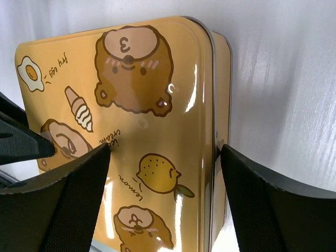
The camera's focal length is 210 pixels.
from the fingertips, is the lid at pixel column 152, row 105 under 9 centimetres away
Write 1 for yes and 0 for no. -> 1
